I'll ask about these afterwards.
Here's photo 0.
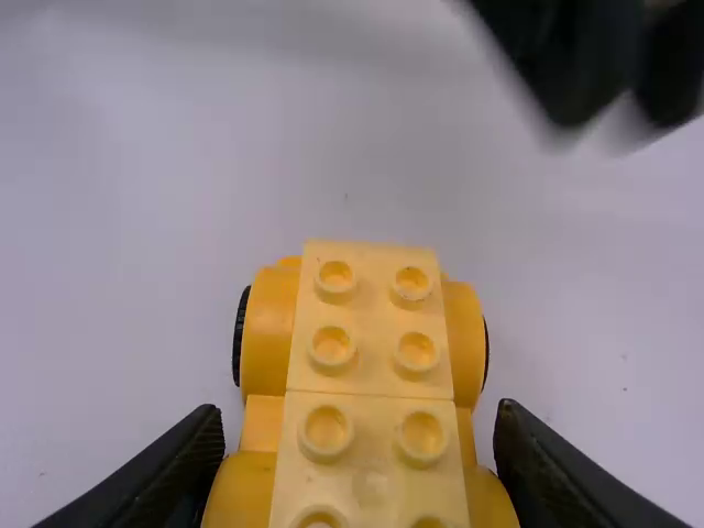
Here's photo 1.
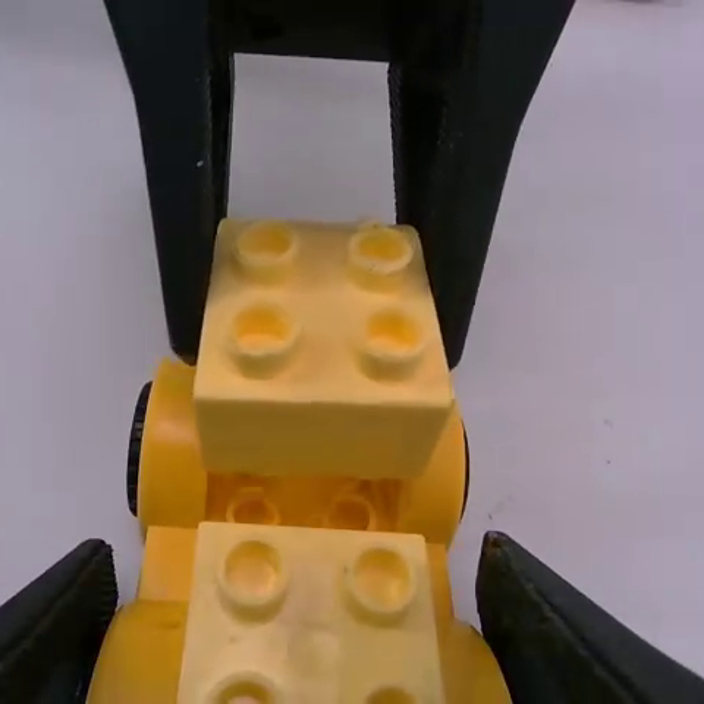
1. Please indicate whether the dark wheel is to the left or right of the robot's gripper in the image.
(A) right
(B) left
B
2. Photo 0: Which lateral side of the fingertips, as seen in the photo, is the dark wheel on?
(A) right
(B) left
B
